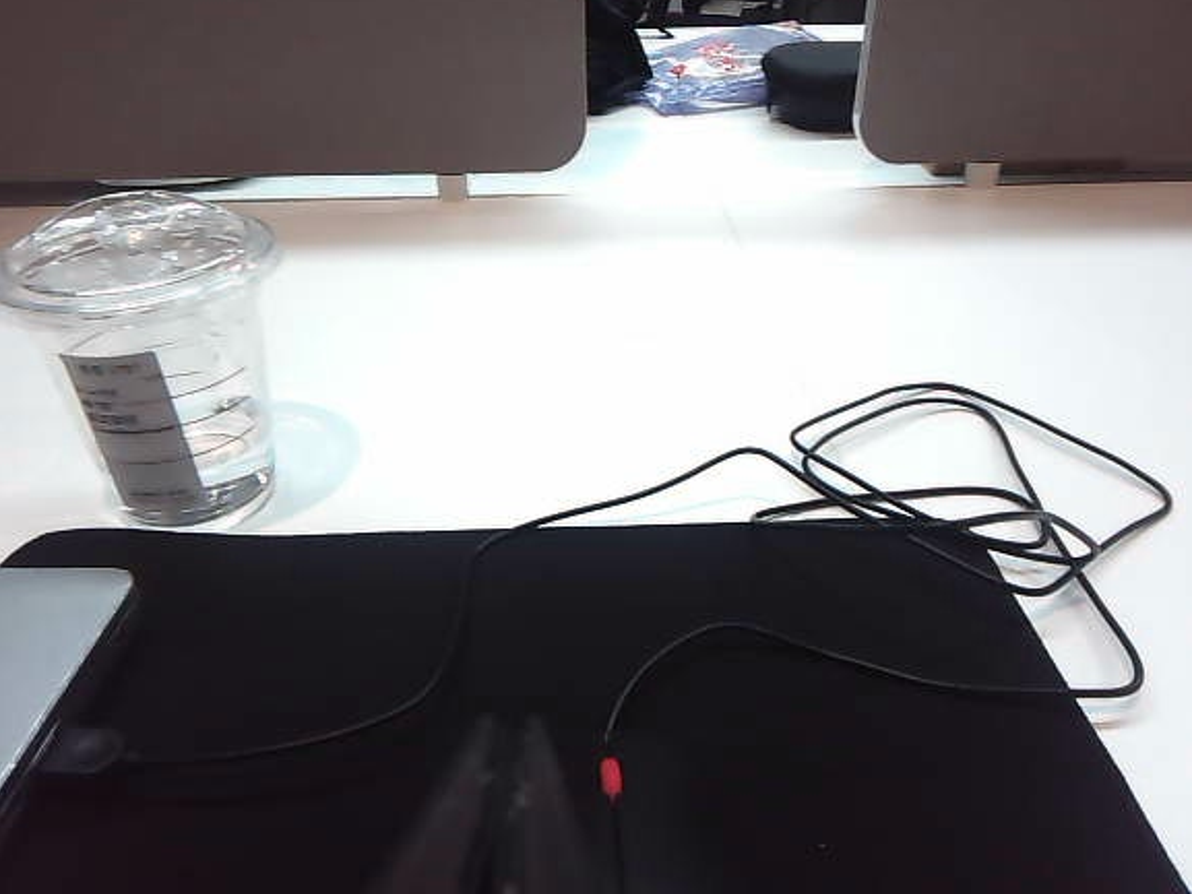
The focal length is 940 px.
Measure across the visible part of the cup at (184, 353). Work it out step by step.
Real size ≈ 12.6 cm
Endpoints: (87, 202), (272, 489)
Apparent size = √((272 - 87)² + (489 - 202)²) = 341 px
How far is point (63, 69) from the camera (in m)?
0.64
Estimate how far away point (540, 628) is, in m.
0.31
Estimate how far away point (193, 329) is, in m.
0.32
